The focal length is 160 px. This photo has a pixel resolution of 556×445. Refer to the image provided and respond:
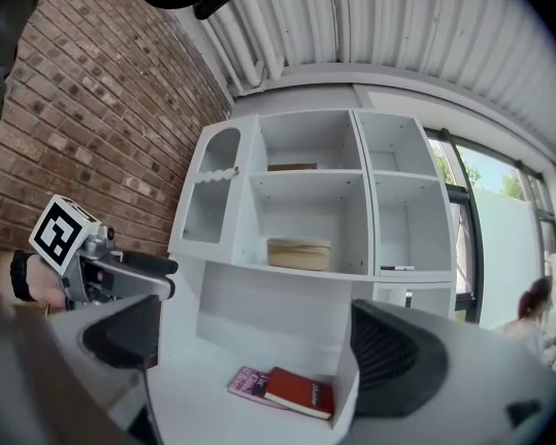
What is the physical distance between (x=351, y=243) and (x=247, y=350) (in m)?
0.722

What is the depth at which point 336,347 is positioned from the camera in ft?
1.957

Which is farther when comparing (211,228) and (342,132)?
(342,132)

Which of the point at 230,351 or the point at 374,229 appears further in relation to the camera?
the point at 230,351

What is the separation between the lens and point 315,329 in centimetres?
64.0

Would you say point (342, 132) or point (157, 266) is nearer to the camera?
point (157, 266)

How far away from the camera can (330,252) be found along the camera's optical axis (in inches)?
25.40

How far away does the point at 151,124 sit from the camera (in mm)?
474

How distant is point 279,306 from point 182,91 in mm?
1238

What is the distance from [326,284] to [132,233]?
0.862 metres

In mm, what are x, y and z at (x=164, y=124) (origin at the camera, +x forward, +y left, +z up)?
(543, 514, 471)

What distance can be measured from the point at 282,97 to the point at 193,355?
71.54 inches

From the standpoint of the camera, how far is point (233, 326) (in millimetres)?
700

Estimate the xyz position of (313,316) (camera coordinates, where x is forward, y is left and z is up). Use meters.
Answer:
(0.658, -0.172, -0.436)

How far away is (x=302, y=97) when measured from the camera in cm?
105.2

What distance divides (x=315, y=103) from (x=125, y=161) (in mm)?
1244

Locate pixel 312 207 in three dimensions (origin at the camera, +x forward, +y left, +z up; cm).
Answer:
(71.3, -15.6, 6.8)

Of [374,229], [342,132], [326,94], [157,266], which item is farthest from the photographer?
[326,94]

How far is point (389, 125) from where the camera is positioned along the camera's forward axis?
0.551 meters

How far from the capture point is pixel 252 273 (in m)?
0.762

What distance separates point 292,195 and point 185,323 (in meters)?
0.771

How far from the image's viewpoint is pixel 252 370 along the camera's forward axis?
52.0cm

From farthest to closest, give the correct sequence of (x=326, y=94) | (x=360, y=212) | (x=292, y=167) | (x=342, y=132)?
(x=326, y=94) → (x=342, y=132) → (x=292, y=167) → (x=360, y=212)
